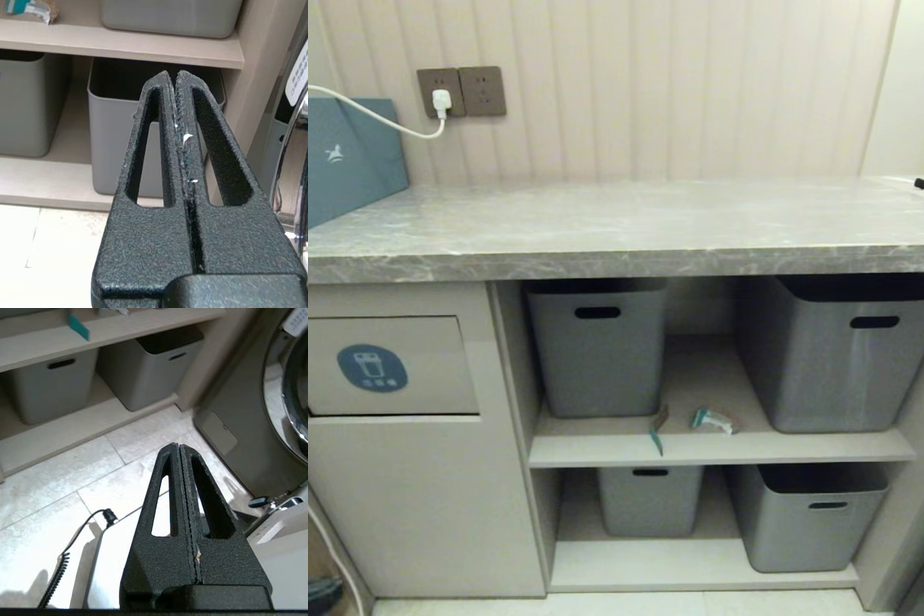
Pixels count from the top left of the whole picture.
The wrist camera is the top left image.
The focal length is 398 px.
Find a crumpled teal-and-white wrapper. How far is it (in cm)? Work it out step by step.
Position in the image: (31, 6)
Edges: (7, 0), (56, 13)
Size in the image = √((56 − 7)² + (13 − 0)²) = 51 px
True size ≈ 9.2 cm
Depth = focal length × true size / size in the image = 398 × 9.2 / 51 = 71.8 cm
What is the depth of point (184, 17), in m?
0.701
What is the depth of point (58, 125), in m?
1.088
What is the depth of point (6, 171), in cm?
97.3
